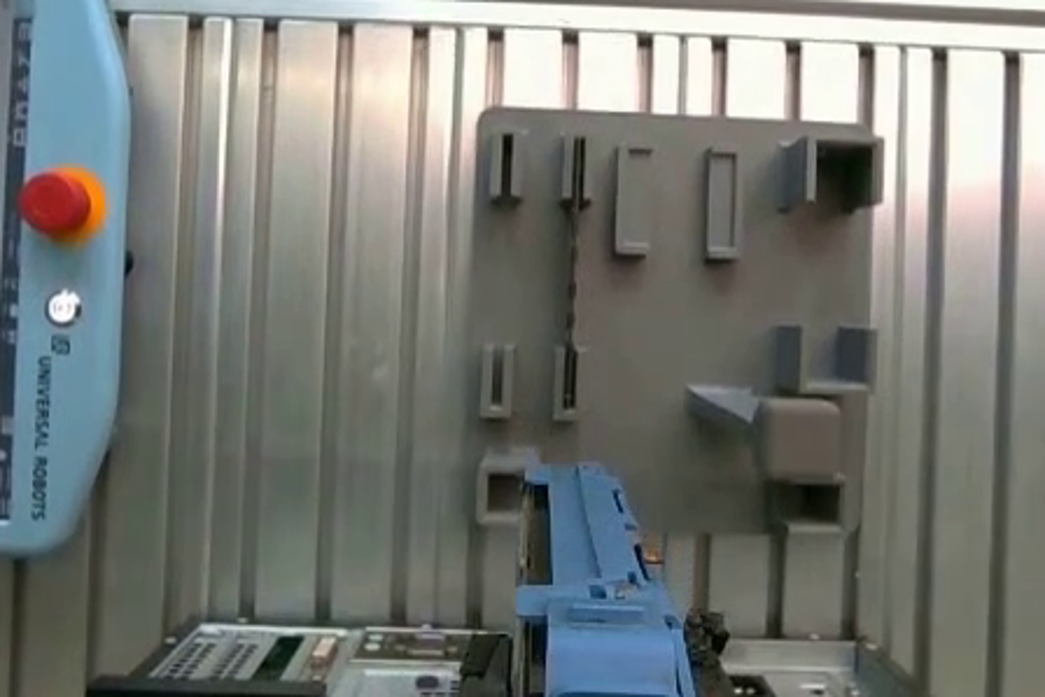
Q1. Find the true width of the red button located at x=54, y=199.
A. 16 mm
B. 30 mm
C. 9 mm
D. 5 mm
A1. B. 30 mm

